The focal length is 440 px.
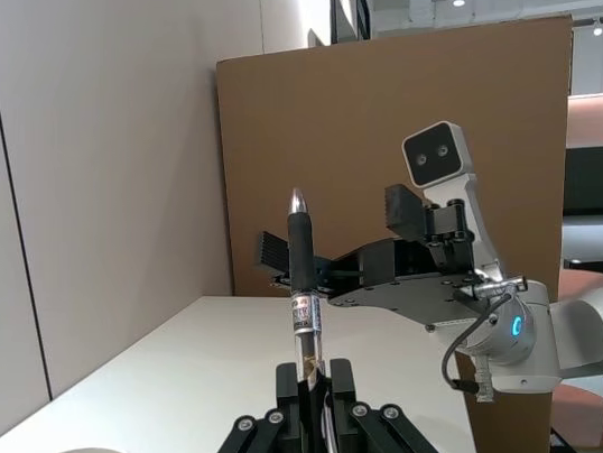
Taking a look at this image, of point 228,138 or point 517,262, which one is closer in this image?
point 517,262

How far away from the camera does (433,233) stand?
216 millimetres

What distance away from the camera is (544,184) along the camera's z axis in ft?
2.677

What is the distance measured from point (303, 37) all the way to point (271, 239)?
1817mm

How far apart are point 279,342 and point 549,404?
573mm

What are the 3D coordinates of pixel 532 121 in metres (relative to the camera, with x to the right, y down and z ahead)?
(0.422, -0.191, 0.806)

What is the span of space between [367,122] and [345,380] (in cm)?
79.5

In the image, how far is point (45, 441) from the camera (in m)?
0.471

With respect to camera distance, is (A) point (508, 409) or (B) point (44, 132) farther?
(A) point (508, 409)

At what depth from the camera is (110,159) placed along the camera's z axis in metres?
0.685

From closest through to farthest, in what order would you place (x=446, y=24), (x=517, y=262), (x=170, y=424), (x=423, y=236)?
(x=423, y=236), (x=170, y=424), (x=517, y=262), (x=446, y=24)

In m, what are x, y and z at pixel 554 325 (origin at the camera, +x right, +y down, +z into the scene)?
(0.219, 0.086, 0.381)

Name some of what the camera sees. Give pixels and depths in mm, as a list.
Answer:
- pen (303,280): 195 mm

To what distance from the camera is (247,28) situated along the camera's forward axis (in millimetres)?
1307

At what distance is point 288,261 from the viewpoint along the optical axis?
0.245m

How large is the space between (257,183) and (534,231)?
0.583 meters

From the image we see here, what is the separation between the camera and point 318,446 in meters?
0.169

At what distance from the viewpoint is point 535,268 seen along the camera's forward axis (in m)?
0.842
